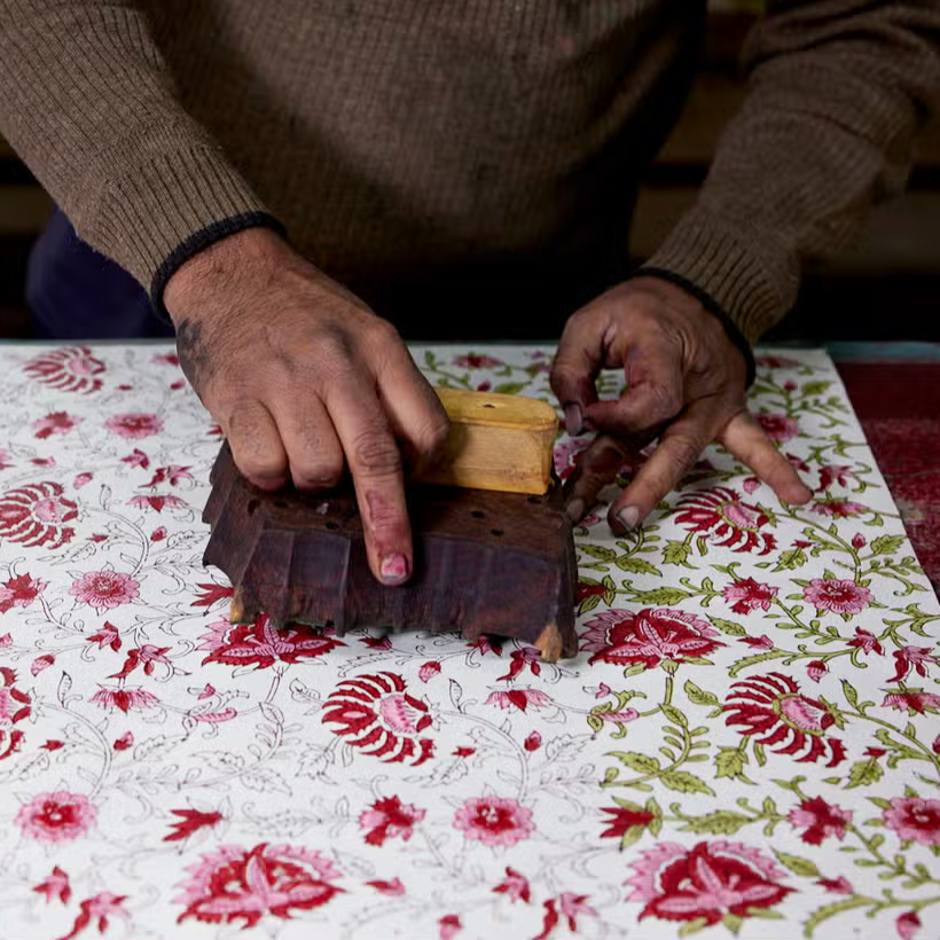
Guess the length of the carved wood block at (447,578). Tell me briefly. Somewhere around 18.0 centimetres.
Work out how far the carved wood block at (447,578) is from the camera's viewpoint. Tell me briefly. The carved wood block at (447,578) sits about 87.3 centimetres away.
